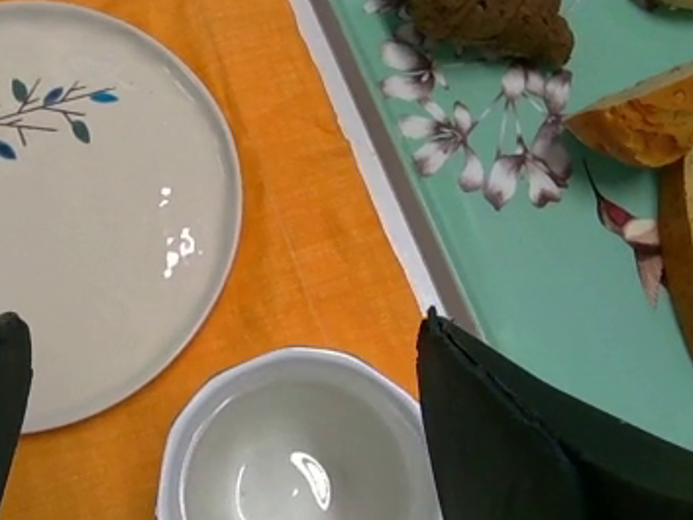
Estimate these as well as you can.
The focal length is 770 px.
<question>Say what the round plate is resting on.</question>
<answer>The plate is resting on an orange cloth.</answer>
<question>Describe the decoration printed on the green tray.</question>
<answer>The green tray has pinkish-white flowers with dark shading printed on it.</answer>
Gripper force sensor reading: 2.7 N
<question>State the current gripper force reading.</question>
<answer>The gripper force reading is 2.7 N.</answer>
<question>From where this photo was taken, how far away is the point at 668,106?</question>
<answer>33.9 cm</answer>
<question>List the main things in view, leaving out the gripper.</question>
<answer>plate, bowl, tray, bread-like pieces, cloth</answer>
